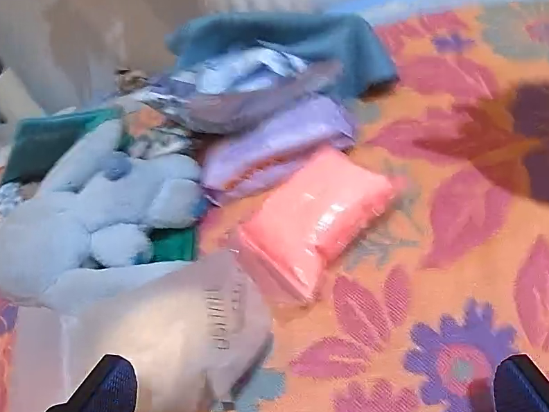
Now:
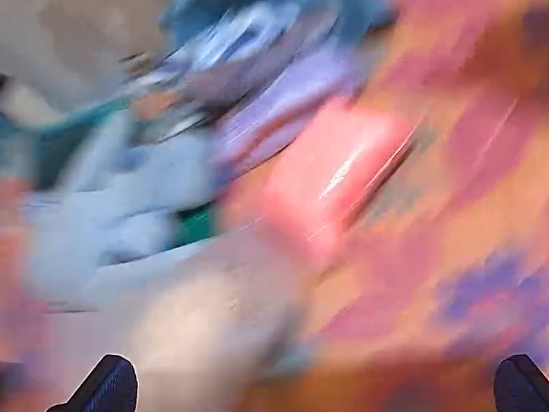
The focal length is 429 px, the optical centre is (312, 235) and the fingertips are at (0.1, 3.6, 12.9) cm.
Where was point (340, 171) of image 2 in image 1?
[329, 214]
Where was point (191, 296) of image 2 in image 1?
[171, 310]
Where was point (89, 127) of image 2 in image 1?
[77, 130]
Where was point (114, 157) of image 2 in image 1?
[101, 163]
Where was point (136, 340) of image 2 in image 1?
[110, 345]
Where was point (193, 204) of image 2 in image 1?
[176, 224]
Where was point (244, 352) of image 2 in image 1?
[221, 372]
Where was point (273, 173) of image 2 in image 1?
[262, 207]
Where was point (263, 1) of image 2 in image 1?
[276, 40]
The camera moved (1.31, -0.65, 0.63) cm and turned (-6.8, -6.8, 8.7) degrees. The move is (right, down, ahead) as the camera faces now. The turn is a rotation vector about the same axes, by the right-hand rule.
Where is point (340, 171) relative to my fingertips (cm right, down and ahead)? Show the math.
Match in image 1: (329, 214)
Lens distortion: small
Corrected for the turn = (329, 214) rotated by (6.8, 6.8, -8.7) degrees = (374, 156)
Shift in x = 374 - 340 = 34 px
Pixels from centre = 374 - 312 = 62 px
Depth = (focal length * move right - pixels from centre * move ahead) / shift = (429 * 1.31 - 62 * 0.63) / 34 = (561.99 - 39.06) / 34 = 522.93 / 34 = 15.4 cm
Right of the camera = (x - centre x) * depth / focal length = (340 - 312) * 15.4 / 429 = 1.0 cm
Down from the camera = (y - centre y) * depth / focal length = (171 - 235) * 15.4 / 429 = -2.3 cm
From the fingertips = (right, down, depth) - fingertips = (1.0, -2.3, 15.4) - (0.1, 3.6, 12.9) = (0.9, -5.9, 2.5) cm
Would the fingertips close on that exact spot? no
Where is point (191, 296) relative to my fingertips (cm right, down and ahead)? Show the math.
Match in image 1: (171, 310)
Lens distortion: small
Corrected for the turn = (171, 310) rotated by (6.8, 6.8, -8.7) degrees = (236, 273)
Shift in x = 236 - 191 = 45 px
Pixels from centre = 236 - 312 = -76 px
Depth = (focal length * move right - pixels from centre * move ahead) / shift = (429 * 1.31 - (-76) * 0.63) / 45 = (561.99 - (-47.88)) / 45 = 609.87 / 45 = 13.6 cm
Right of the camera: about -4.0 cm
Down from the camera: about 2.0 cm
From the fingertips = (right, down, depth) - fingertips = (-4.0, 2.0, 13.6) - (0.1, 3.6, 12.9) = (-4.1, -1.6, 0.7) cm
Would the fingertips close on that exact spot? maybe
